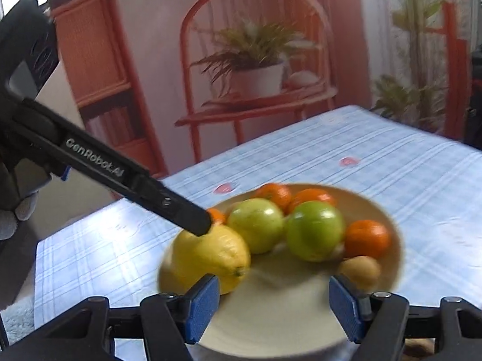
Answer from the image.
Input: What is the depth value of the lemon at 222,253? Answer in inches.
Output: Roughly 8.3 inches from the viewpoint.
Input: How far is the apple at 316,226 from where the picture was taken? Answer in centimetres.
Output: It's 22.9 centimetres away.
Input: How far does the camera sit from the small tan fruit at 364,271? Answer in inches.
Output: Roughly 8.2 inches from the viewpoint.
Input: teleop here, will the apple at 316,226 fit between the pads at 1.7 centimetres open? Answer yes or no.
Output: No
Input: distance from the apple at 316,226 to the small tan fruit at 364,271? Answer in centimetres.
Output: Roughly 4.7 centimetres in a straight line.
